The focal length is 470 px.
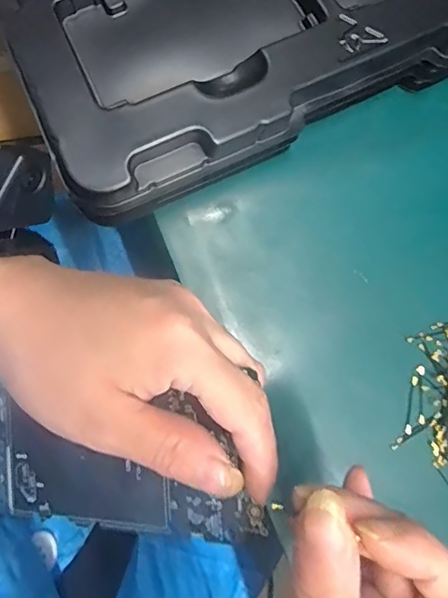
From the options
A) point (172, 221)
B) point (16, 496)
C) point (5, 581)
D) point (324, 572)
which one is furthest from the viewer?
point (172, 221)

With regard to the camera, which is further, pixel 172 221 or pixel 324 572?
pixel 172 221

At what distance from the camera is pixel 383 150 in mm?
276

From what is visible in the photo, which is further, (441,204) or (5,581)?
(441,204)

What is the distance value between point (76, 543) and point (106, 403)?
0.157 metres

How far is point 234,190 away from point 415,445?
0.518 feet

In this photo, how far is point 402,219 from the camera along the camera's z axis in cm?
28.0

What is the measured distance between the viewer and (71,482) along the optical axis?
0.225 m

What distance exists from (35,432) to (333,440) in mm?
148

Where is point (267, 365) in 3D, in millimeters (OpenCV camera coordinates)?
(20, 27, 274)

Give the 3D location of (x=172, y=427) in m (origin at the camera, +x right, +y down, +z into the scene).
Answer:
(-0.020, 0.039, 0.185)

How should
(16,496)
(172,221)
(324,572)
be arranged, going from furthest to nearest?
(172,221) > (16,496) > (324,572)

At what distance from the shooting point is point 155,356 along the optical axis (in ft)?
0.570

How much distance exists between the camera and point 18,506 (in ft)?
0.761

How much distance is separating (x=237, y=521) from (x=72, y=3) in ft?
0.835

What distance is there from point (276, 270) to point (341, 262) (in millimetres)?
37

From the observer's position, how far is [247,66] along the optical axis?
0.739 feet

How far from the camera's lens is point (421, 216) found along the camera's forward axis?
281 millimetres

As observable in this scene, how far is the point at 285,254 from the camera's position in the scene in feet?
0.896

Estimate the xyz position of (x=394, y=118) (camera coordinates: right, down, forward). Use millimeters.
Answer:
(105, -114, 279)

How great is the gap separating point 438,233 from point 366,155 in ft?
0.192

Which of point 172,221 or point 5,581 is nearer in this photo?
point 5,581

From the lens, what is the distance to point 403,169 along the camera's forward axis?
0.916ft
